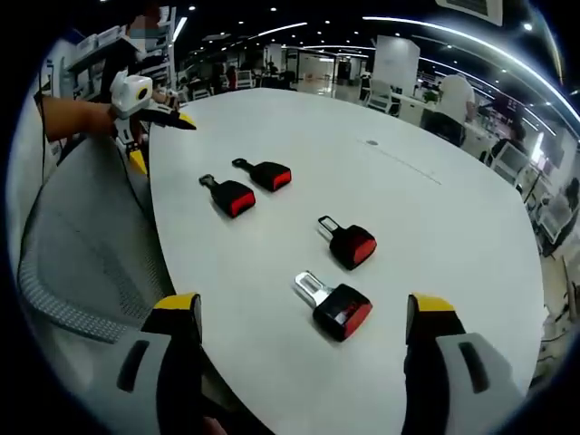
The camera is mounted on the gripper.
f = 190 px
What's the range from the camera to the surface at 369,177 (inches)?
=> 16.9in
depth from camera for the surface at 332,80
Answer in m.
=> 4.011m
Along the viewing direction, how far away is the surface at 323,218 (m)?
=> 0.309m
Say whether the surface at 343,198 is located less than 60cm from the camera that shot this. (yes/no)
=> yes
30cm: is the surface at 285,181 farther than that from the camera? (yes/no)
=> yes
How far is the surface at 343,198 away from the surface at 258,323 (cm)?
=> 26.7cm
